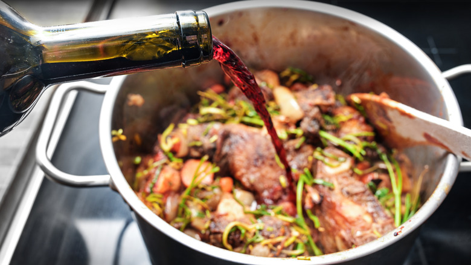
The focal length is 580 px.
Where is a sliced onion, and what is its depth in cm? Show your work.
Pixel: (287, 103)
Edge pixels: (276, 86), (299, 120)
Apparent size = √((299 - 276)² + (120 - 86)²) = 41 px
Actual size ≈ 3.1 cm
Distance = focal length × actual size / apparent size = 580 × 3.1 / 41 = 43.9 cm
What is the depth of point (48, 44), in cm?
27.9
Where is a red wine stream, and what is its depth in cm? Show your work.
Pixel: (256, 99)
Edge pixels: (214, 36), (294, 203)
Apparent size = √((294 - 214)² + (203 - 36)²) = 185 px
Actual size ≈ 11.4 cm
Distance = focal length × actual size / apparent size = 580 × 11.4 / 185 = 35.7 cm
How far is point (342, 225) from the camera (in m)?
0.390
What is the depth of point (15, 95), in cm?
28.1
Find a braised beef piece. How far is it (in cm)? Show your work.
Pixel: (348, 209)
Edge pixels: (326, 148), (360, 244)
Apparent size = √((360 - 326)² + (244 - 148)²) = 102 px
Actual size ≈ 6.9 cm
Distance = focal length × actual size / apparent size = 580 × 6.9 / 102 = 39.2 cm
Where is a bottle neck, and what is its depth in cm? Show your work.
Pixel: (122, 45)
Edge pixels: (40, 54), (211, 34)
Apparent size = √((211 - 40)² + (54 - 34)²) = 172 px
Actual size ≈ 8.3 cm
Distance = focal length × actual size / apparent size = 580 × 8.3 / 172 = 28.0 cm
